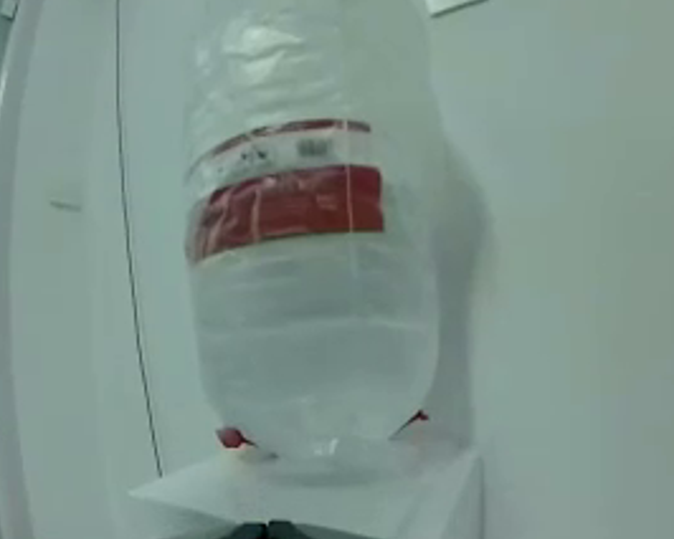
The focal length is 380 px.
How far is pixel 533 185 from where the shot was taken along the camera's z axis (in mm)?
452

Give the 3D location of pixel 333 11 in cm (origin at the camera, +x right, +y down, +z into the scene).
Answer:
(0.4, -23.3, 32.3)

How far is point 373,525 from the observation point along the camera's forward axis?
0.237 m

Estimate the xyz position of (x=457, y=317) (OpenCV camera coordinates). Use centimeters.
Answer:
(14.9, 5.7, 47.1)

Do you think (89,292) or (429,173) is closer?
(429,173)

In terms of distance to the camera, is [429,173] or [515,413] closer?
[429,173]

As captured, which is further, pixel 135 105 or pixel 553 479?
pixel 135 105

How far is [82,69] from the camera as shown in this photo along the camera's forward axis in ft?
3.284

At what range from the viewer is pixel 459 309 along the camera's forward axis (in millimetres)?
472

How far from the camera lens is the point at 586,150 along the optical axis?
16.77 inches

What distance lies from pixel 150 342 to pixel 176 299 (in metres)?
0.122

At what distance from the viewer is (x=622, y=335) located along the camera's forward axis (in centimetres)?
38.3

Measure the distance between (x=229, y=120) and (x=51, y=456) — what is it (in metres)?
0.915

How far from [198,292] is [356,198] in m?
0.168

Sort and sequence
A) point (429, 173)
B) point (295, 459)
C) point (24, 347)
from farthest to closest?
point (24, 347)
point (429, 173)
point (295, 459)

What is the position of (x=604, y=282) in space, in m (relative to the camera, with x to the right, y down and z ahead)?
(0.300, 0.006, 0.401)

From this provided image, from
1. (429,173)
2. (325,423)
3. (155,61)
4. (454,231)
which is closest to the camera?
(325,423)

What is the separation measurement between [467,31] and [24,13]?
4.175 ft

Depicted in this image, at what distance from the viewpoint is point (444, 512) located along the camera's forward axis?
0.862 feet

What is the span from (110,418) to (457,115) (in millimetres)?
953

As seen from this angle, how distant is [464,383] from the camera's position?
45.3 centimetres

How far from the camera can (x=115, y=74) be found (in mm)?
949

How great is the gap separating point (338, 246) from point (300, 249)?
29 millimetres
